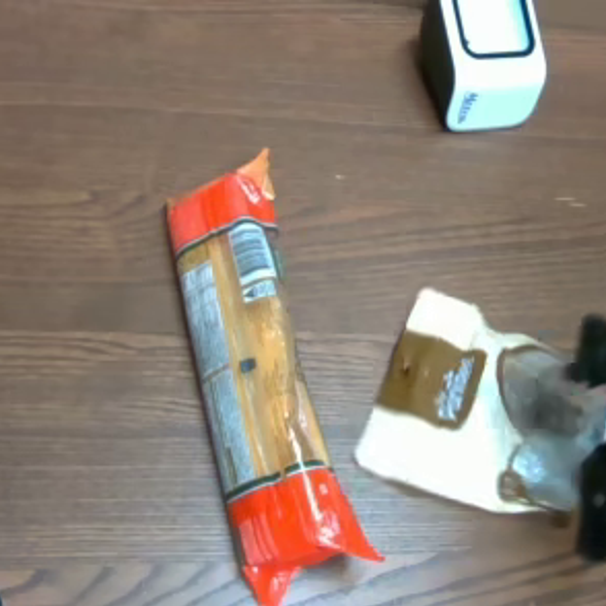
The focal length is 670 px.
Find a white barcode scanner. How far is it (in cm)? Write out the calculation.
Position in the image: (479, 44)
Edges: (423, 65), (545, 65)
Span in the image = 545 - 423 = 122 px
True span: about 10.7 cm
Distance = focal length * true span / span in the image = 670 * 10.7 / 122 = 58.8 cm
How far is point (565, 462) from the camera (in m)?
0.478
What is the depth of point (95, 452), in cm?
43.6
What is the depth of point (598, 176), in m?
0.622
